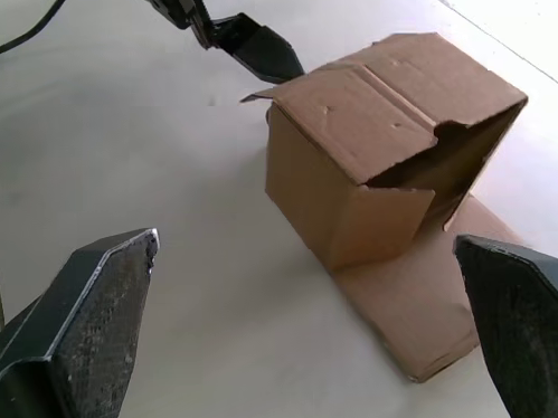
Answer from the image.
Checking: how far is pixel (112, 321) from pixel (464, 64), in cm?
around 22.1 cm
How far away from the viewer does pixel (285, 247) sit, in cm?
around 23.5 cm
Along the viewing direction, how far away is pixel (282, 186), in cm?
around 23.7 cm
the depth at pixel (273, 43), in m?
around 0.274 m
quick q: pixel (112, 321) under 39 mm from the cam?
no
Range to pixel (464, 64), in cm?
around 23.0 cm
